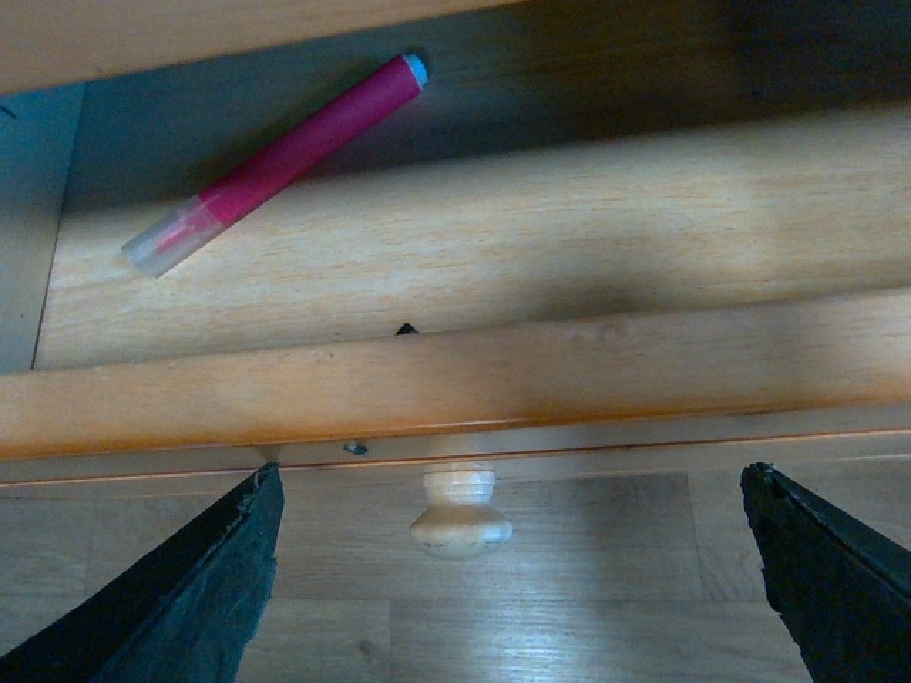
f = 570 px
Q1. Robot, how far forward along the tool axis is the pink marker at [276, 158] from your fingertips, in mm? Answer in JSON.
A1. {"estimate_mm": 141}

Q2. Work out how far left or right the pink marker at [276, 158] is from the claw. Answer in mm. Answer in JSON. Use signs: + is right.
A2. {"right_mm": -75}

